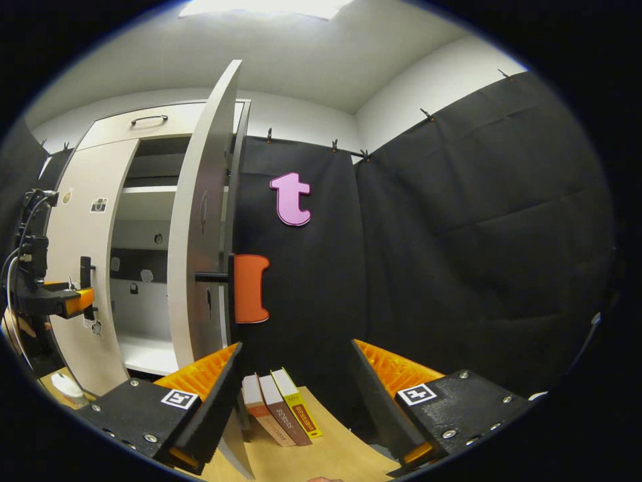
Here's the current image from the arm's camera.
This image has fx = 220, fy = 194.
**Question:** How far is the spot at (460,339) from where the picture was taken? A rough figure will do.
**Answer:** about 25 in

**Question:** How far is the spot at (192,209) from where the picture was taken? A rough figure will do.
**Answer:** about 6 in

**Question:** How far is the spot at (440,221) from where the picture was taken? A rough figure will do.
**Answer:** about 33 in

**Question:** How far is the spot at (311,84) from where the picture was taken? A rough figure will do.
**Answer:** about 73 in

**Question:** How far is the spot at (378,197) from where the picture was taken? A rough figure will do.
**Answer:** about 49 in

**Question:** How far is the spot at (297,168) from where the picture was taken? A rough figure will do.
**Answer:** about 45 in

